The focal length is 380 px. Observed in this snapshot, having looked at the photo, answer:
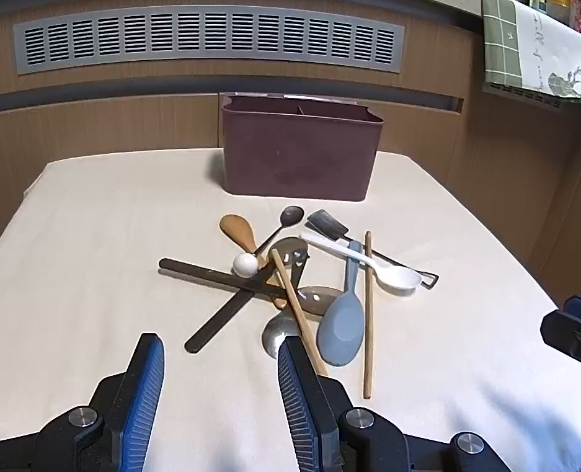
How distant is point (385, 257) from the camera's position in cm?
38.4

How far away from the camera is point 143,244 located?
352mm

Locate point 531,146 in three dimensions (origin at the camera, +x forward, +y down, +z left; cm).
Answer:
(72.3, -19.9, -55.4)

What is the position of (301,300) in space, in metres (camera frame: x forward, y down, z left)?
(0.302, 0.051, -0.009)

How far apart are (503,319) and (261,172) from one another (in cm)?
30.9

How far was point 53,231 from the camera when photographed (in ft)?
1.144

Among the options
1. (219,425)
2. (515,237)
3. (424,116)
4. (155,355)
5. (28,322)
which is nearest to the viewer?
(155,355)

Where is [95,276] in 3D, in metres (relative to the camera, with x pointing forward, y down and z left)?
(0.301, 0.036, 0.170)

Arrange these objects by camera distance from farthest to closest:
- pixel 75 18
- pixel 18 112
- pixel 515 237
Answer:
1. pixel 515 237
2. pixel 18 112
3. pixel 75 18

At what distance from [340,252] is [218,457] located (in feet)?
0.748

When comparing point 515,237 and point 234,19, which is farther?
point 515,237

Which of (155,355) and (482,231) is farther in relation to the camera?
(482,231)

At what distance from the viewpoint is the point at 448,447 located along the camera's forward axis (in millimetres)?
75

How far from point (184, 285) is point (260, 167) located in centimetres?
18.3

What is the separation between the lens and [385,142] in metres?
0.636

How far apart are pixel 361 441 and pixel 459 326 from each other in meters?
0.275

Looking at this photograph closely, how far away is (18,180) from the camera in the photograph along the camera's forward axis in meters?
0.499

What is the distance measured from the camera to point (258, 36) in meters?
0.492

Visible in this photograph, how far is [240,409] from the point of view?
22.1 centimetres

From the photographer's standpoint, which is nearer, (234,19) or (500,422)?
(500,422)

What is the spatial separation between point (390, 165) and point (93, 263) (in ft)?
1.518

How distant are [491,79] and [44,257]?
699 mm

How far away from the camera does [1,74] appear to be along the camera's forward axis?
1.326ft
